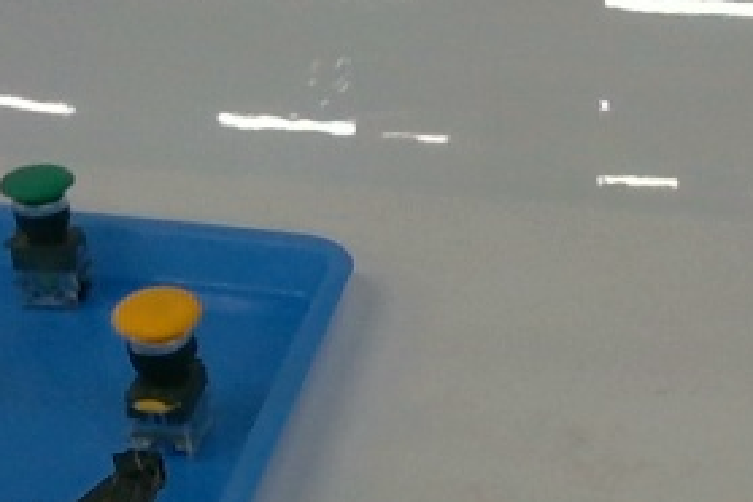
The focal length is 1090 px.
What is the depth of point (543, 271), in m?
0.684
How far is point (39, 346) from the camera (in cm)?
57.6
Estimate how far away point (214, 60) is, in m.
0.780
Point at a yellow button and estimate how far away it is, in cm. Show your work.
Location: (157, 314)
Edge pixels: (114, 314), (201, 314)
Apparent span = 201 − 114 = 87 px
True span ≈ 3.8 cm
Depth = focal length × true span / apparent span = 1090 × 3.8 / 87 = 47.6 cm
